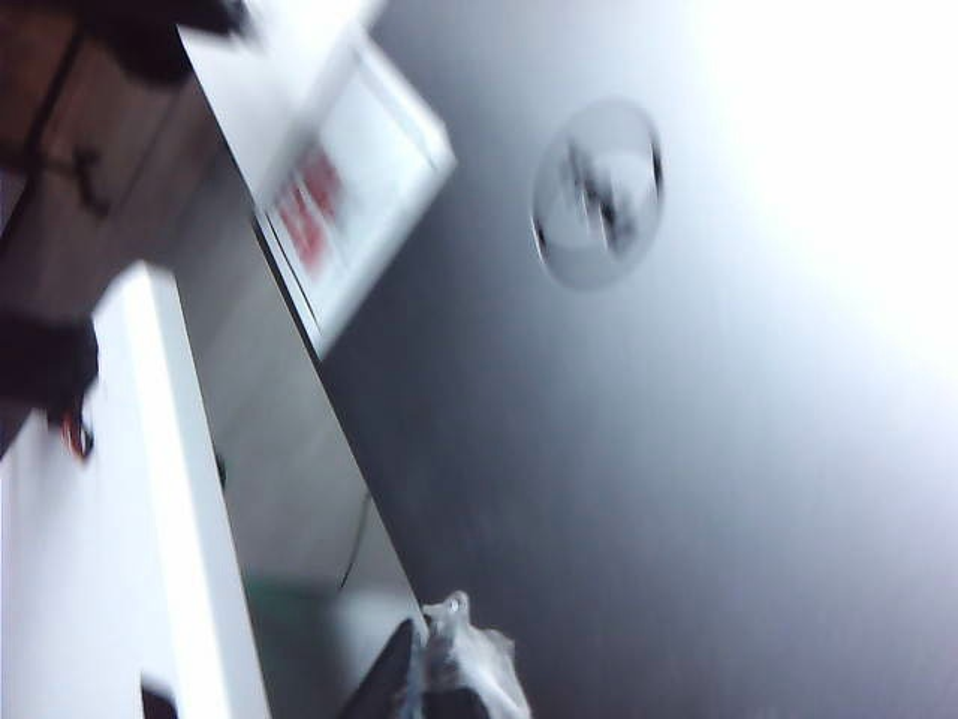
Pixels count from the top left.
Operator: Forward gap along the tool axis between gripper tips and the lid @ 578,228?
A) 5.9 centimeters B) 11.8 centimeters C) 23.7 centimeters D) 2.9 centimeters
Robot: B) 11.8 centimeters
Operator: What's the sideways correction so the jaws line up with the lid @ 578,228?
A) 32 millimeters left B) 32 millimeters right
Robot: B) 32 millimeters right
